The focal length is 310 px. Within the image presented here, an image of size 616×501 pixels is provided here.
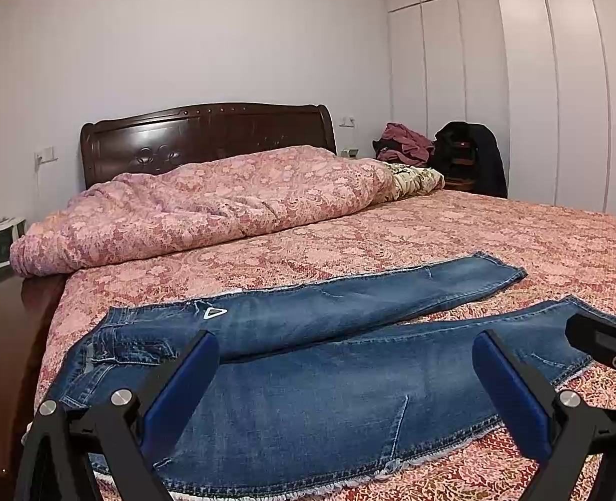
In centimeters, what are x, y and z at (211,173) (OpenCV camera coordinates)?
(-51.5, -40.2, 153.3)

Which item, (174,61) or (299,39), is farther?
(299,39)

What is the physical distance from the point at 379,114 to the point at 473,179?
123.9cm

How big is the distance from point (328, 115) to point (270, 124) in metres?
0.545

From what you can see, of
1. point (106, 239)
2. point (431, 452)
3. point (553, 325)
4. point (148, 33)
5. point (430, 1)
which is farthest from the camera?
point (430, 1)

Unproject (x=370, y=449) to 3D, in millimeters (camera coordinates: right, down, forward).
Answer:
(47, 163, 209)

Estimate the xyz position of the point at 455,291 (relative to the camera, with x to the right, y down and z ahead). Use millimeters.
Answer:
(238, 67, 454)

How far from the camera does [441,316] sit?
395 millimetres

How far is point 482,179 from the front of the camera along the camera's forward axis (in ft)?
6.408

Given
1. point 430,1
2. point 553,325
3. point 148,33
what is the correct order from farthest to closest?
1. point 430,1
2. point 148,33
3. point 553,325

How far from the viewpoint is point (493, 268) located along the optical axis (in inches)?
20.44

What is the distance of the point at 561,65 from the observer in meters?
1.322

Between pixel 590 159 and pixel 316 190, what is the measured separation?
1978mm

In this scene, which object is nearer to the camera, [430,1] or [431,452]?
[431,452]

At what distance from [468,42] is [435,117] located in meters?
0.795

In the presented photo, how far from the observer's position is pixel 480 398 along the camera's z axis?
23.5 centimetres

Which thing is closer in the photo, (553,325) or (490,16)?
(553,325)

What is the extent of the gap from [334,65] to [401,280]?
2.513m

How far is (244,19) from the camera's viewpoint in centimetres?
183.1

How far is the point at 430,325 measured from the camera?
14.86 inches

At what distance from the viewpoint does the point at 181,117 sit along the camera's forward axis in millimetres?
1750

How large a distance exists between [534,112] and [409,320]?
2.258 meters

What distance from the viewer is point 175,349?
0.326m
